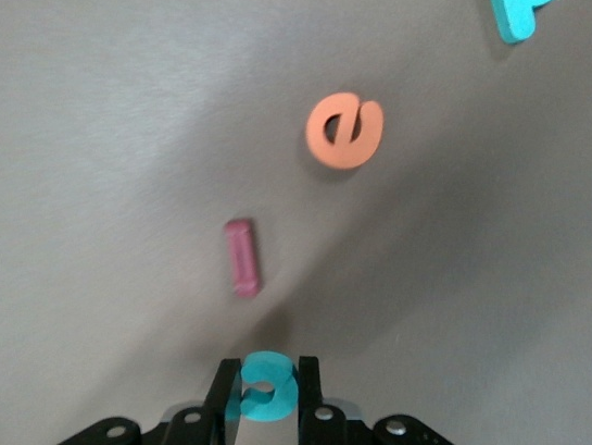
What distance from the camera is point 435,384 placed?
173 millimetres

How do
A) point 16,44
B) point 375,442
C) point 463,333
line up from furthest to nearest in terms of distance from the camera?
point 463,333, point 16,44, point 375,442

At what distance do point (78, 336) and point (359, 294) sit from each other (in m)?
0.109

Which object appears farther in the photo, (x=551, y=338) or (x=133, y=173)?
(x=551, y=338)

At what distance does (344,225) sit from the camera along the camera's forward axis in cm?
15.7

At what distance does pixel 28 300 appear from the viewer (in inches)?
6.15

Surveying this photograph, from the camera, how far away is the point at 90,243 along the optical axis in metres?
0.153

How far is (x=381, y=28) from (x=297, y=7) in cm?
2.9

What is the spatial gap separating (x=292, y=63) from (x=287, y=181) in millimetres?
40

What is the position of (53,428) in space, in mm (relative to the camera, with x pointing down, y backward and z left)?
(83, -168, 98)

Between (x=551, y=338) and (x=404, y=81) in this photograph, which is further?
(x=551, y=338)

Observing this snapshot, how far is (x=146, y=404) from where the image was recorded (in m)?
0.168

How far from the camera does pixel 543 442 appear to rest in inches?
7.19

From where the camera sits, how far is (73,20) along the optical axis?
0.136 metres

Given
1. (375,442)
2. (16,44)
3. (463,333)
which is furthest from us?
(463,333)

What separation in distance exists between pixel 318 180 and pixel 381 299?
0.053m

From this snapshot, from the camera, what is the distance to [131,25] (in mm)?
138

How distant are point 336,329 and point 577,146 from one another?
0.113 m

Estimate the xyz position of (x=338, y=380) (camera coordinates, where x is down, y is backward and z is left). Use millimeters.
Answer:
(64, -170, -17)

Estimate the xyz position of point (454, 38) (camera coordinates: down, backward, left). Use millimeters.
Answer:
(-63, -144, -55)

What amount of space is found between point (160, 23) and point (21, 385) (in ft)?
0.481

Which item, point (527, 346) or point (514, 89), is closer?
point (514, 89)

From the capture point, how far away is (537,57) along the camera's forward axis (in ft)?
0.483
